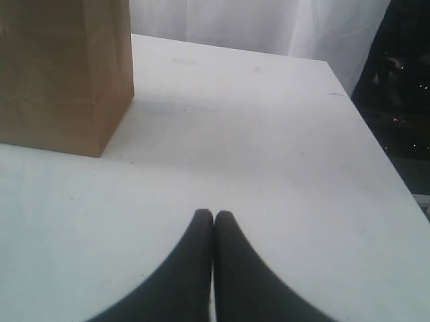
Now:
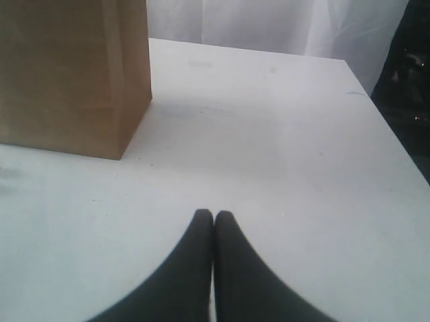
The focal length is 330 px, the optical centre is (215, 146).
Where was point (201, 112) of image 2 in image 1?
[184, 110]
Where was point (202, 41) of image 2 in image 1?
[187, 38]
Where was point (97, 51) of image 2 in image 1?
[76, 45]
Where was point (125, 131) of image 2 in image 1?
[106, 128]
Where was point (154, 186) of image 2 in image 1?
[135, 184]
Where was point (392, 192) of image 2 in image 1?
[370, 192]
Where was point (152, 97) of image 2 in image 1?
[134, 94]
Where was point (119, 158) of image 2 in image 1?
[99, 156]
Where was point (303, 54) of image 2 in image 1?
[286, 54]
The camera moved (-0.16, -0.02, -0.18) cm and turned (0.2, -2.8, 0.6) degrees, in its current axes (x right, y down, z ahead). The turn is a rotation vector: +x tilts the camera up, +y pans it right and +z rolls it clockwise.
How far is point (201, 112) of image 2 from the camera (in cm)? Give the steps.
Match in image 1: (184, 110)
Lens distortion: small
Without the rotation = (184, 110) rotated by (-0.2, 2.8, -0.6) degrees = (200, 112)
Parallax in x = 200 - 201 = -1 px, too small to triangulate
Depth by eye ~ 48.4 cm
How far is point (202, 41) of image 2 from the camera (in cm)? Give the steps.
Match in image 1: (187, 38)
Lens distortion: small
Without the rotation = (187, 38) rotated by (-0.2, 2.8, -0.6) degrees = (202, 40)
Parallax in y = 40 - 41 = -1 px, too small to triangulate
Depth by eye ~ 76.7 cm
